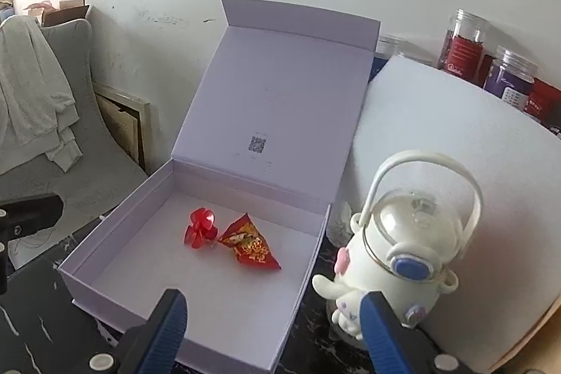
Input: Tell me which way the white teapot-shaped ornament should move sideways to be centred in the frame.
(A) left
(B) right
Output: (A) left
Input: Given that the red candy wrapper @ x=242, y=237 won't move, must the white foam block @ x=549, y=205 go left or right to reach it?
(A) right
(B) left
Output: (B) left
Input: Does moving the red candy wrapper to where the white foam block @ x=549, y=205 is mean moving it farther from the camera or closer to the camera?
(A) closer
(B) farther
Output: (A) closer
